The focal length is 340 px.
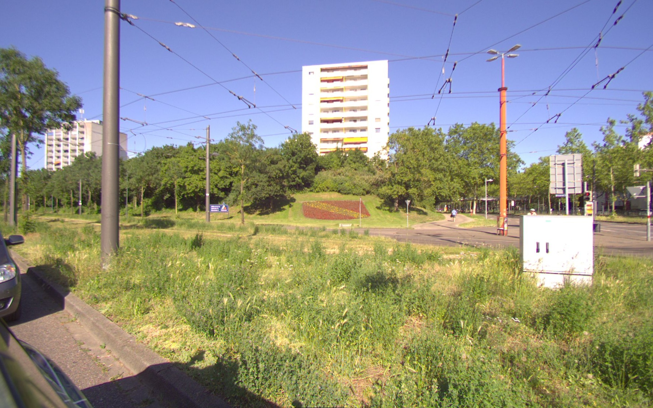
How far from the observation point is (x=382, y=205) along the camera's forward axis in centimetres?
4992

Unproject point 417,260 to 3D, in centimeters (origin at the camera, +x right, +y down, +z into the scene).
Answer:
(241, 141, 853)

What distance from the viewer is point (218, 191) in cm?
6147

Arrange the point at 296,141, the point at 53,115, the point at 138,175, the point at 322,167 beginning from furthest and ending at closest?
1. the point at 322,167
2. the point at 296,141
3. the point at 138,175
4. the point at 53,115

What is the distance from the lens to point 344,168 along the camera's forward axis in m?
57.5

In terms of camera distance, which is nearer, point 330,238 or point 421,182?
point 330,238

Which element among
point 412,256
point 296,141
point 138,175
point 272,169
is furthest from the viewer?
point 296,141

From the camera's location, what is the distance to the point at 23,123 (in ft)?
51.8

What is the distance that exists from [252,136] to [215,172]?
31.9 meters

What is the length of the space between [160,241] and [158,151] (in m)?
55.3

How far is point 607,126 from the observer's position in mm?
44719

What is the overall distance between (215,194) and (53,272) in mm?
47878

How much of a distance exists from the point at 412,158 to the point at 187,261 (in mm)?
43492

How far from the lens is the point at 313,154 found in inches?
2066

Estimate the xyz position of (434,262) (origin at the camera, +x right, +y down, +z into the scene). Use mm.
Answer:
(3093, 1601, 9321)

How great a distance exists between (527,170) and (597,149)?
108 ft

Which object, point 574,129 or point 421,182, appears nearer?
point 421,182

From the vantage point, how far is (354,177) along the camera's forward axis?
186 ft

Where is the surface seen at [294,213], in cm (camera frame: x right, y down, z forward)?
(-374, 140, 4712)

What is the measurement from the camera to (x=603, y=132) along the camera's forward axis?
44825 millimetres

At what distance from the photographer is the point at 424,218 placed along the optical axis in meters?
48.7

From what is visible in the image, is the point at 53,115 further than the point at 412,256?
Yes

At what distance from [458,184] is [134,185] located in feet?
192
